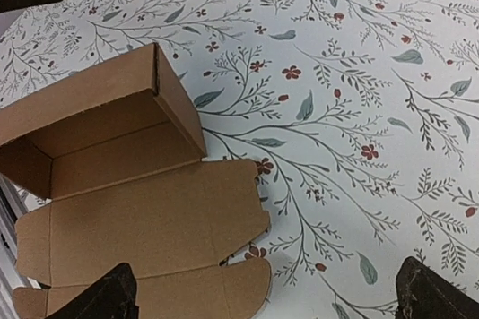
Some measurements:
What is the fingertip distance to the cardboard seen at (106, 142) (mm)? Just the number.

240

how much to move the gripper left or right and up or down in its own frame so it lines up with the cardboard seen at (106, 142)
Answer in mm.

left: 153 / down: 43

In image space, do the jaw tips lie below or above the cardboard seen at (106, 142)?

below

